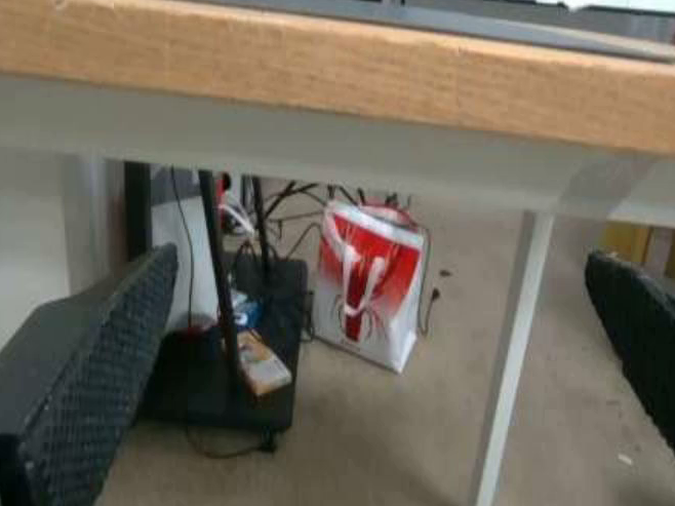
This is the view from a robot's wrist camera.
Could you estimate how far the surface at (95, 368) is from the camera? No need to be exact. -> About 8 centimetres
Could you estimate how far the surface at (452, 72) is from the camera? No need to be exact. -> About 16 centimetres
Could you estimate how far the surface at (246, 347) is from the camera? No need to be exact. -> About 126 centimetres
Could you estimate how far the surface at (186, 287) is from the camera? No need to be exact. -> About 120 centimetres
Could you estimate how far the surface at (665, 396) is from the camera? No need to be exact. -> About 9 centimetres
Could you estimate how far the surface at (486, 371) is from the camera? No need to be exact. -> About 150 centimetres
